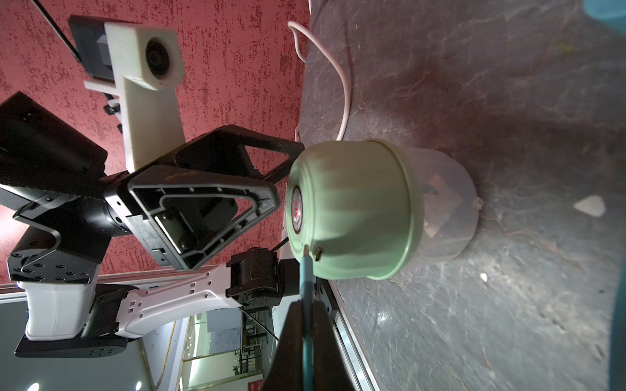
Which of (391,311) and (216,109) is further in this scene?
(216,109)

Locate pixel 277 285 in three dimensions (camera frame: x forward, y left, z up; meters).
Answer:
(0.379, 0.054, -0.151)

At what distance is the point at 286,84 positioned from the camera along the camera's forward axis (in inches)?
22.36

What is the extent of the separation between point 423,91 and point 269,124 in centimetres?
46.7

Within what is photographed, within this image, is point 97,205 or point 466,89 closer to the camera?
point 466,89

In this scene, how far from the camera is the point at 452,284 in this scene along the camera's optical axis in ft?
0.527

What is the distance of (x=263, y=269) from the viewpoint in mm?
368

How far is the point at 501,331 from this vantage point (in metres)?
0.131

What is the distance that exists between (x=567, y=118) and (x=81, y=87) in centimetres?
71.5

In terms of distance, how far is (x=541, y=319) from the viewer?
0.114 meters

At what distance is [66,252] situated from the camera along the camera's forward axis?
188 millimetres

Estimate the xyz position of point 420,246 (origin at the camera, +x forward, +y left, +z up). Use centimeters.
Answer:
(12.3, -6.2, -2.9)

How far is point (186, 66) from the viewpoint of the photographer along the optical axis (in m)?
0.495

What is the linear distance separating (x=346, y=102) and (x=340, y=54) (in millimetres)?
86

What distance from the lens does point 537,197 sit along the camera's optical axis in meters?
0.115

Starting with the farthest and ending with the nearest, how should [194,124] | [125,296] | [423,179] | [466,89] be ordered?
[194,124], [125,296], [466,89], [423,179]

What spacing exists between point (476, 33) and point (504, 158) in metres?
0.081

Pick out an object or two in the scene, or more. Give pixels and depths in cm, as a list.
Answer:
- plug (306, 270): 10.3 cm
- port (319, 254): 11.5 cm
